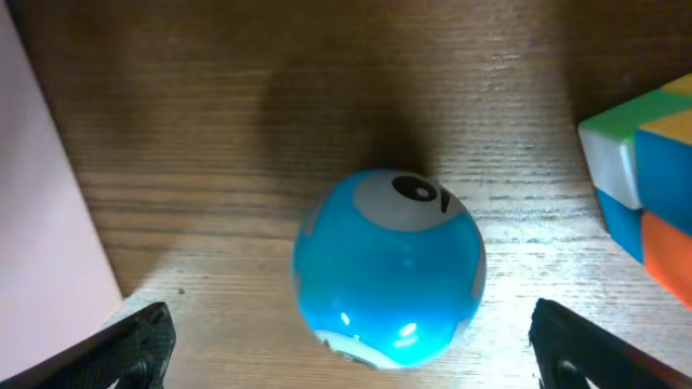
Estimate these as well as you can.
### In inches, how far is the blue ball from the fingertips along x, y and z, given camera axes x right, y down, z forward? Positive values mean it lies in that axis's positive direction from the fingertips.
(0.5, -0.8, -0.3)

